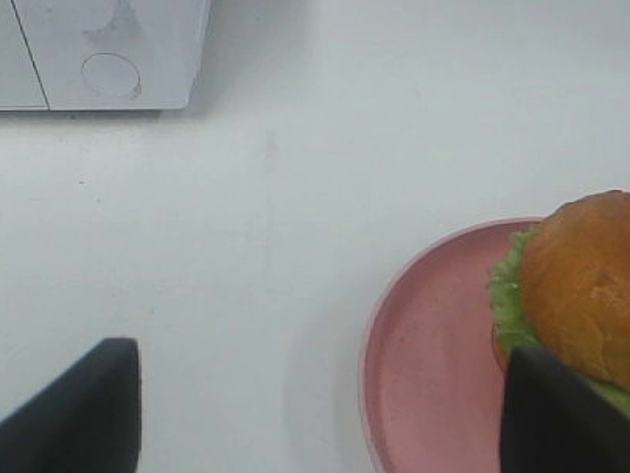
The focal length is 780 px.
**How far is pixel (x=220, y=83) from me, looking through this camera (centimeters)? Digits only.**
52

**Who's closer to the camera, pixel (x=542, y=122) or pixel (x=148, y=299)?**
pixel (x=148, y=299)

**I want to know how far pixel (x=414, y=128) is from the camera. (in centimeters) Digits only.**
49

